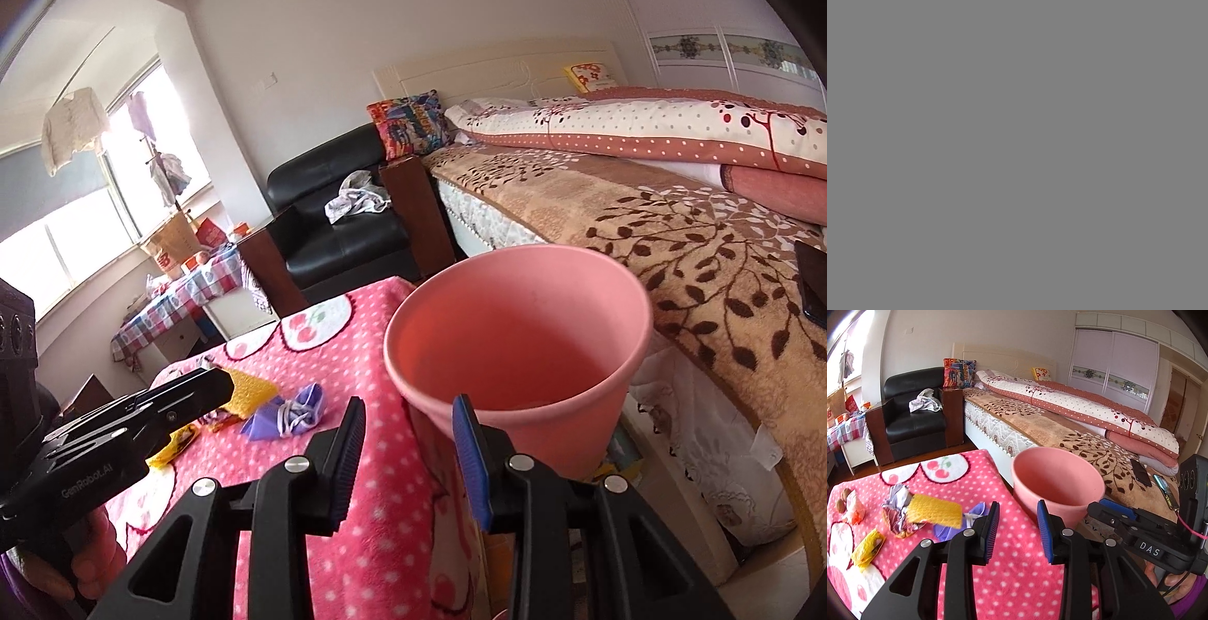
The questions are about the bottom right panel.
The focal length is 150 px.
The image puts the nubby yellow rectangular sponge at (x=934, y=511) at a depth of 6.3 inches.
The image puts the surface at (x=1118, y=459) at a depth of 17.3 inches.
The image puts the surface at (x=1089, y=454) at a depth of 17.8 inches.
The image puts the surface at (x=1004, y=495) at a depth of 10.9 inches.
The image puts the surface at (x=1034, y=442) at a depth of 23.1 inches.
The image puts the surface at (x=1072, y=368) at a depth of 93.6 inches.
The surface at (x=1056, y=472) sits 17.3 inches from the camera.
